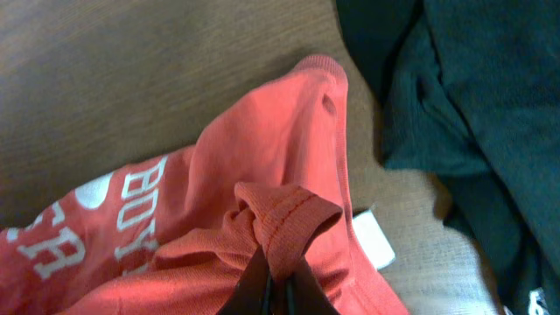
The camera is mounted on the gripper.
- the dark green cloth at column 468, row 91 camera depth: 14.8 centimeters
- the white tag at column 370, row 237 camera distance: 18.5 centimeters
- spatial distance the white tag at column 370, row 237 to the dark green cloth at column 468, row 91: 10.3 centimeters
